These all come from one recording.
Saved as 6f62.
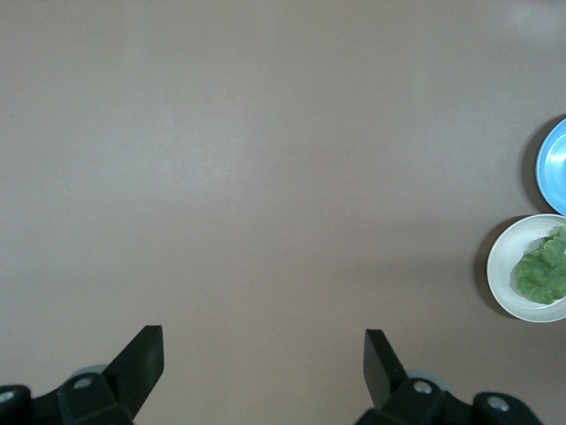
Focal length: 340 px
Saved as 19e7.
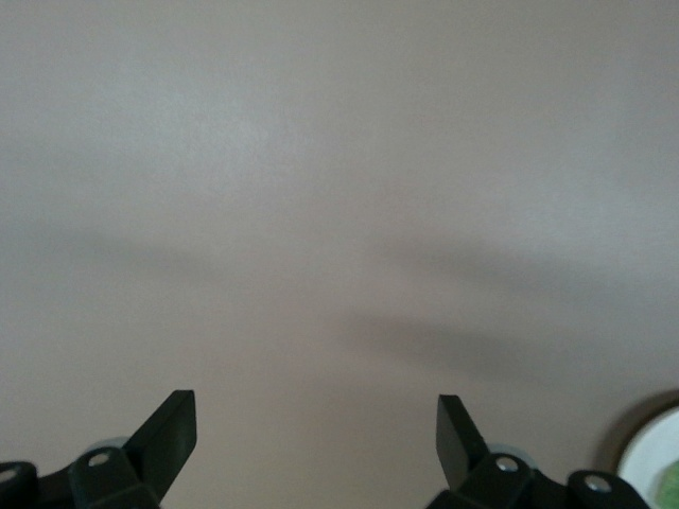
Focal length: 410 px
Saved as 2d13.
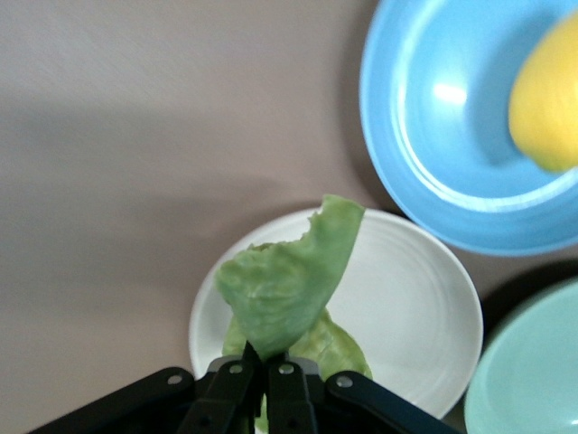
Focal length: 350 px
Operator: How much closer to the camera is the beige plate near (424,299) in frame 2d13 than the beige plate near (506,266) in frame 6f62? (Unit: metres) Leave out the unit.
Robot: 0.38
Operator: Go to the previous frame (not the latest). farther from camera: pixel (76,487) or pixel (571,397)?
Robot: pixel (571,397)
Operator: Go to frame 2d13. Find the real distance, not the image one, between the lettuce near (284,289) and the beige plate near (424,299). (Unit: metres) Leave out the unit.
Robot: 0.14
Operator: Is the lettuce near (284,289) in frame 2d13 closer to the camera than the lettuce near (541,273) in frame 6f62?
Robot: Yep.
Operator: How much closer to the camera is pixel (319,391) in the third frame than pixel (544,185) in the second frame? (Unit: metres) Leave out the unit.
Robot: 0.29
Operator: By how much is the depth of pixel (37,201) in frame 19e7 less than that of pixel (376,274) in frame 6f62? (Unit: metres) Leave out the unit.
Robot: 0.23
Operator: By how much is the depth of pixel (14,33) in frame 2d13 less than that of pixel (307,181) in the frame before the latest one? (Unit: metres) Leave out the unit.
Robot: 0.20
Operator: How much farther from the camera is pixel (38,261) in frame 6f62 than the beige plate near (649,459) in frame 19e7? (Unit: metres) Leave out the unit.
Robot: 0.24
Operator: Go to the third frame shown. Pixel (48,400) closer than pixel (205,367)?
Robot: Nope.
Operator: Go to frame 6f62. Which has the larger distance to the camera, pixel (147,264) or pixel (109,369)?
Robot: pixel (147,264)
